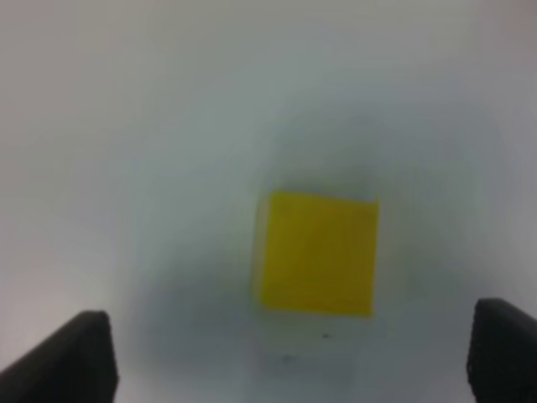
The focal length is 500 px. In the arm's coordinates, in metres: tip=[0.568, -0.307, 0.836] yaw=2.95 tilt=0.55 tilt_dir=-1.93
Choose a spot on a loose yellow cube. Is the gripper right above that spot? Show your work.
Loose yellow cube: at (317, 252)
Where the gripper would land: (257, 312)
Gap right in the image ~ 0.016 m
Gap up in the image ~ 0.021 m
Image right, in the arm's axes = (cos(yaw), sin(yaw)) = (cos(2.95), sin(2.95)) = (-0.982, 0.190)
Image up, in the arm's axes = (-sin(yaw), cos(yaw)) = (-0.190, -0.982)
Move = gap right * image right + gap up * image up = 0.016 * (-0.982, 0.190) + 0.021 * (-0.190, -0.982) = (-0.020, -0.018) m
Target = tip + move = (0.568, -0.307) + (-0.020, -0.018) = (0.548, -0.325) m
Length of the move = sqrt((-0.020)**2 + (-0.018)**2) = 0.027 m
Lined up (within 0.02 m)? 0.027 >= 0.02, so no
